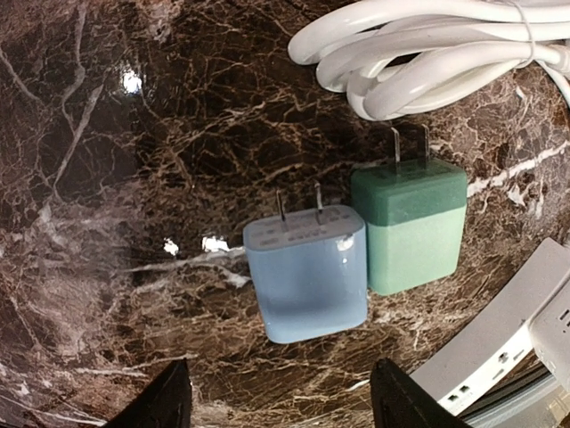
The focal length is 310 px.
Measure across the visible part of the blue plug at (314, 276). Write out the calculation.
Actual span: about 4.8 cm
Opposite edges: (298, 211), (328, 333)
Span in pixels = sqrt((328 - 298)^2 + (333 - 211)^2) = 126 px
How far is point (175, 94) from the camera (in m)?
0.097
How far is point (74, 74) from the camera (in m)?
0.087
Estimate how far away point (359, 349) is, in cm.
15.6
